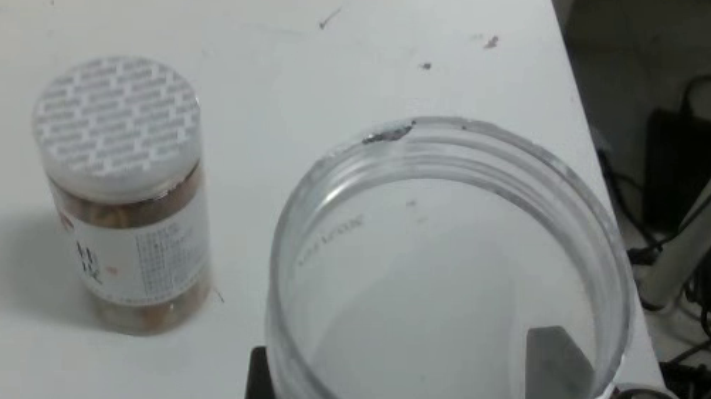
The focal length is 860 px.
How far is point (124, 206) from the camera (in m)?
0.326
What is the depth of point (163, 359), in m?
0.402
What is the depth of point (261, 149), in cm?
47.6
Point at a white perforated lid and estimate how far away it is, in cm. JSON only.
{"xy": [117, 122], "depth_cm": 32.6}
